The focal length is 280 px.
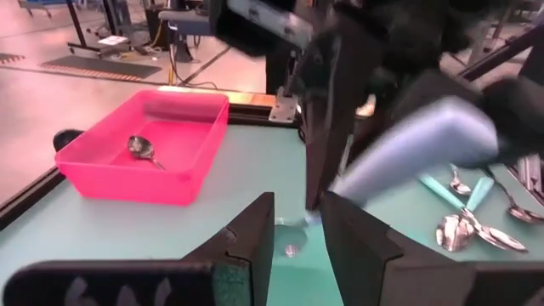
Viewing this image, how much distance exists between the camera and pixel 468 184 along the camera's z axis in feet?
1.43

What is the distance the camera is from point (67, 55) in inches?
145.44

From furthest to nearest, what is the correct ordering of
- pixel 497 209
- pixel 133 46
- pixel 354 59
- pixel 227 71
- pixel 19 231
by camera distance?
pixel 133 46, pixel 227 71, pixel 497 209, pixel 19 231, pixel 354 59

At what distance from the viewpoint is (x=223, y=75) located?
128.19 inches

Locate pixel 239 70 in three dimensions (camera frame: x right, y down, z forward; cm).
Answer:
(-43.3, -104.1, 337.9)

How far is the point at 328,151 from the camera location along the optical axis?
0.391 ft

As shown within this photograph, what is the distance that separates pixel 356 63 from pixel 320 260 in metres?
0.26

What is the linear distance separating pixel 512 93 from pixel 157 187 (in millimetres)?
362

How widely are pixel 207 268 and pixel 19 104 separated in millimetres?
3435

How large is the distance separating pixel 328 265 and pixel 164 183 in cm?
22.7

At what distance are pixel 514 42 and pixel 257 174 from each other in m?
0.45

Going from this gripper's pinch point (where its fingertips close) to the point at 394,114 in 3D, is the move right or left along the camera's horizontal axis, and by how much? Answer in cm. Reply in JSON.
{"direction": "right", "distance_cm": 4.4}

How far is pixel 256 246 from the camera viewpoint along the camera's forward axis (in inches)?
2.54

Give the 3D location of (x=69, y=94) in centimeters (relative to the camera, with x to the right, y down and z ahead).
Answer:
(-205.9, -61.2, 273.2)

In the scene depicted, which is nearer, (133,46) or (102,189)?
(102,189)

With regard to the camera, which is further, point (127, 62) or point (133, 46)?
point (133, 46)

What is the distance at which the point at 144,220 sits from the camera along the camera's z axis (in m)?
0.36

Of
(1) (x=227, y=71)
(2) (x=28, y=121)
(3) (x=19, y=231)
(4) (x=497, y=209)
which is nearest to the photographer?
(3) (x=19, y=231)

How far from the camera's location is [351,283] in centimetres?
7.7

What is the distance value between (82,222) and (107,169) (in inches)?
2.99

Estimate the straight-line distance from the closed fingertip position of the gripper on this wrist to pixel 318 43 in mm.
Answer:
72

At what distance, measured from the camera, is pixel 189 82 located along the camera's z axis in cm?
305.6

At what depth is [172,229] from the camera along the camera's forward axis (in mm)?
348

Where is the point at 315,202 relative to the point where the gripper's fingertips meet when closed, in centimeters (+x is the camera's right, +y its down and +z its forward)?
(0.8, 0.1, 1.0)

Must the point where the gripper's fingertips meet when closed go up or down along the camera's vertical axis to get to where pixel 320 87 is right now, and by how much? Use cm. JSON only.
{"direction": "up", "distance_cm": 5.3}

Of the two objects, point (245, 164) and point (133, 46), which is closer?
point (245, 164)

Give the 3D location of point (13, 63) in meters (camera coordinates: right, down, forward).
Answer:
(-3.219, -1.138, 3.360)
